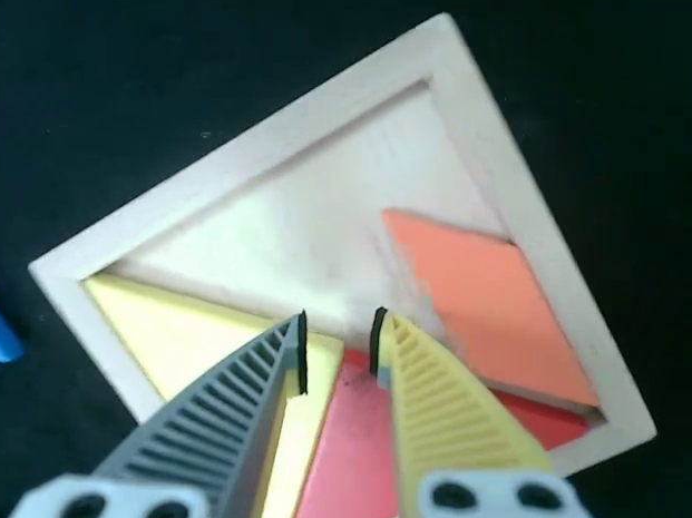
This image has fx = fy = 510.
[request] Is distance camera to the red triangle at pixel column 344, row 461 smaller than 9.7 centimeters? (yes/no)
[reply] no
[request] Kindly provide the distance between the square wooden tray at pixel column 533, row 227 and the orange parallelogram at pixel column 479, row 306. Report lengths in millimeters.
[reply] 24
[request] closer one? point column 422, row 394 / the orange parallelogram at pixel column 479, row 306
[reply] point column 422, row 394
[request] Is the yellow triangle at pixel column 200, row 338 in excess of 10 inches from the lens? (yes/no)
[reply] no
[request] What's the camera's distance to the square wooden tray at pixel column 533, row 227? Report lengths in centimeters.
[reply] 12.8
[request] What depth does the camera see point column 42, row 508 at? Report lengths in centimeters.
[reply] 6.6
